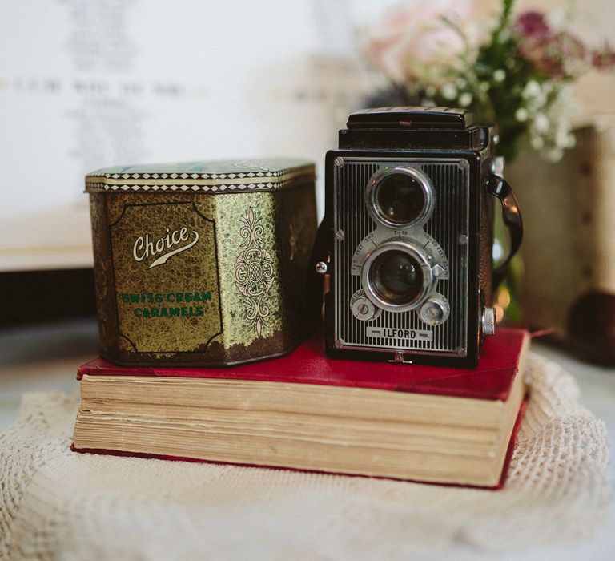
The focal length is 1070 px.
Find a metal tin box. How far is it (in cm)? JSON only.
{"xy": [201, 260], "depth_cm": 52.6}
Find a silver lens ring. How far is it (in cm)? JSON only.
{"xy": [373, 281], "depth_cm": 53.3}
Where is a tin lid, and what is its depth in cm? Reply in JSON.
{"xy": [204, 175], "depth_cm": 51.8}
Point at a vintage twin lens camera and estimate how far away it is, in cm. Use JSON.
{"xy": [412, 237], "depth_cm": 52.3}
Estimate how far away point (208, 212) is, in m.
0.522
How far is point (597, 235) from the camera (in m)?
0.702
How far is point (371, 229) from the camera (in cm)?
52.9
